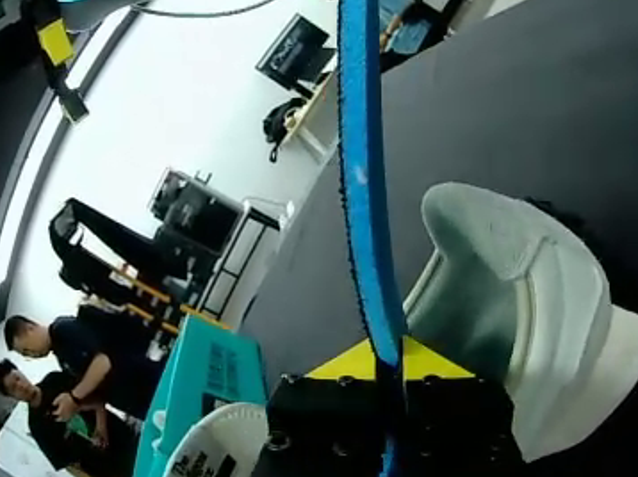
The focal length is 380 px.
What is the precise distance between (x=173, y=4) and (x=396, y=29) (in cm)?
201.9

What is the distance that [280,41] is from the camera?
9.145 feet

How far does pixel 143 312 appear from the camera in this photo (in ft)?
8.31

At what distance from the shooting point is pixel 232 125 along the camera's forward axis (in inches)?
115.11

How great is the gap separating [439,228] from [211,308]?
10.644 ft

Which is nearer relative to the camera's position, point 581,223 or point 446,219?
point 446,219

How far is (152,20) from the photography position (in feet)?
8.55

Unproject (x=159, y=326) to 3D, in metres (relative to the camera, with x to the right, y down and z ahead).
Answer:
(-1.213, 0.674, 2.608)

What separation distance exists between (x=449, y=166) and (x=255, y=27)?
119.26 inches

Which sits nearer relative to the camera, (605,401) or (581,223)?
(605,401)

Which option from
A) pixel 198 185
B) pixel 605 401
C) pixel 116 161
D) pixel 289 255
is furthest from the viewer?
pixel 116 161

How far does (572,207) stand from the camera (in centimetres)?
19.7

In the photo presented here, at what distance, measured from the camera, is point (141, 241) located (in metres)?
2.12

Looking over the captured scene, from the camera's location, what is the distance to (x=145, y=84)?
2.71 m

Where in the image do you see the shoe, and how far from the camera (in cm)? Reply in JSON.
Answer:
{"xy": [537, 314], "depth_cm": 11.0}

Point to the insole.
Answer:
[359,136]

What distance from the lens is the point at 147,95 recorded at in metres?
2.73

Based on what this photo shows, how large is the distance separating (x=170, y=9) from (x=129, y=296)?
2.30m

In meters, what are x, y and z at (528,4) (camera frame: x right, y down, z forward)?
(0.260, -0.302, 0.360)
